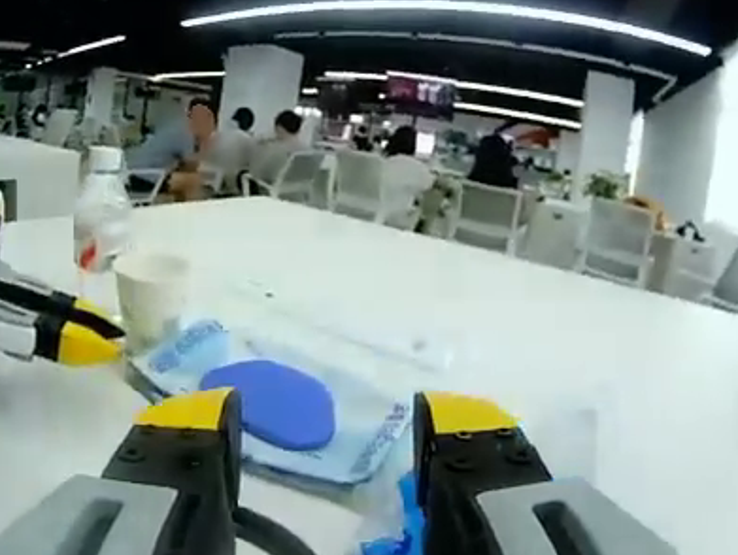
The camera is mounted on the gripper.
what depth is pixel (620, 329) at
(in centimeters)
Roughly 57.1cm from the viewpoint.
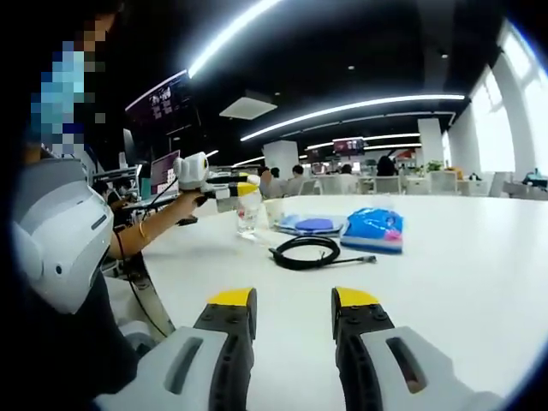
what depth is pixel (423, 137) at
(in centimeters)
Roughly 435.2cm from the viewpoint.
